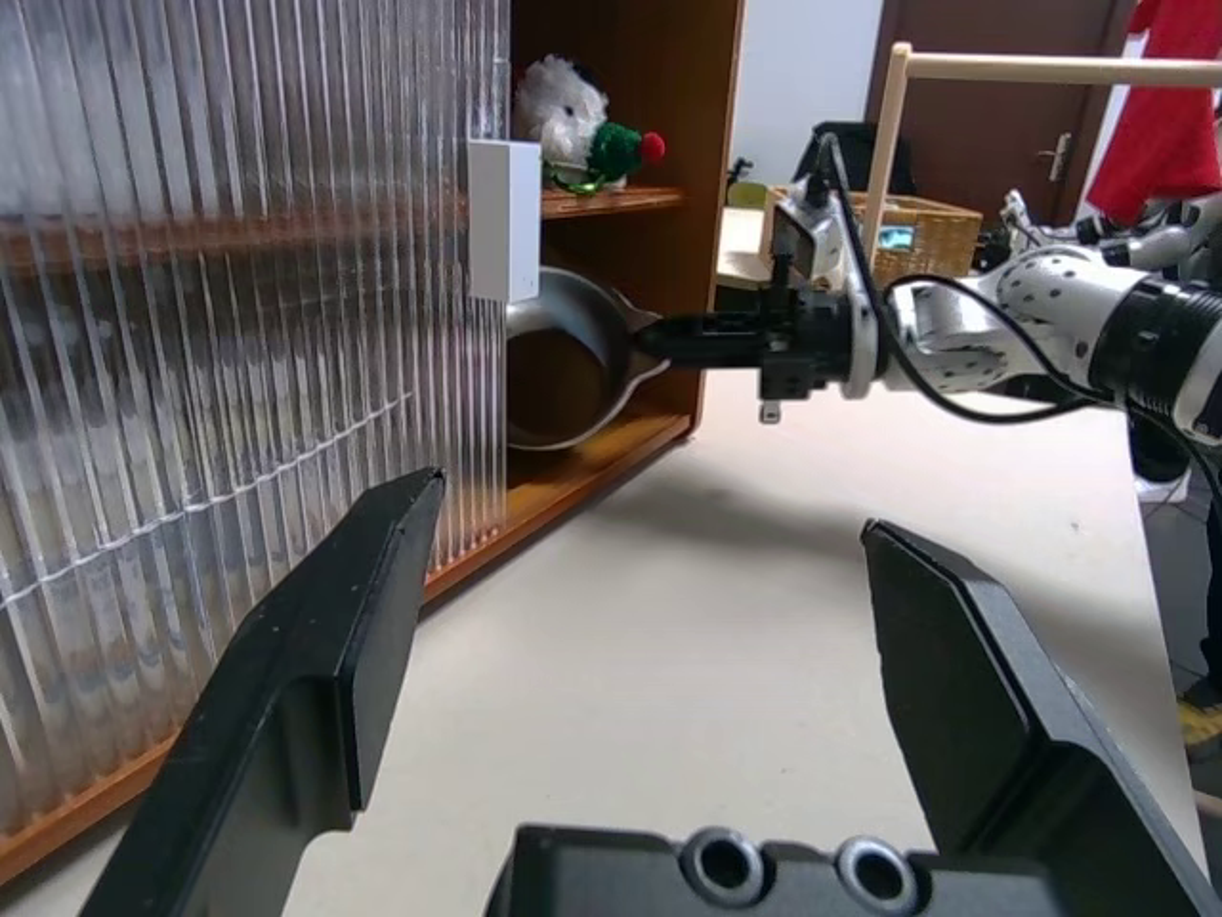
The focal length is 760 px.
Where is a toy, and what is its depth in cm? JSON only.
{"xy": [592, 153], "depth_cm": 37.9}
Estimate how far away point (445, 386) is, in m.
0.298
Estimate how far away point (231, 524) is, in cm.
23.2
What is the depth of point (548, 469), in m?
0.417
